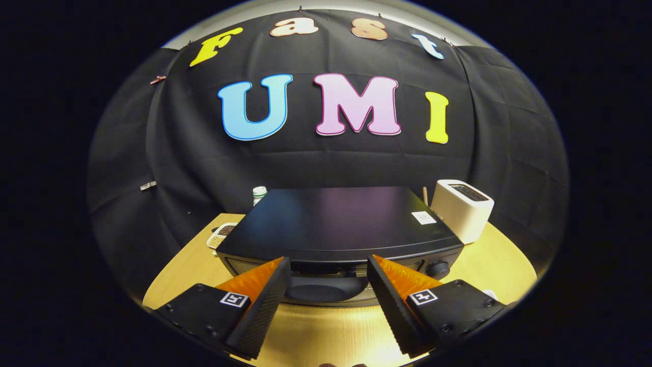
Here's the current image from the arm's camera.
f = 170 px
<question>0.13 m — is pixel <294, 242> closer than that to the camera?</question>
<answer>No.</answer>
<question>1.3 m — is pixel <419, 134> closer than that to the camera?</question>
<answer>Yes.</answer>
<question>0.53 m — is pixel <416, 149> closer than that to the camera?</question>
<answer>No.</answer>
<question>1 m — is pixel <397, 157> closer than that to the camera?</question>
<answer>Yes.</answer>
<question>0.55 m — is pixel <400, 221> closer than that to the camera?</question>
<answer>Yes.</answer>
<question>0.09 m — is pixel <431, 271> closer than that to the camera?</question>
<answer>No.</answer>
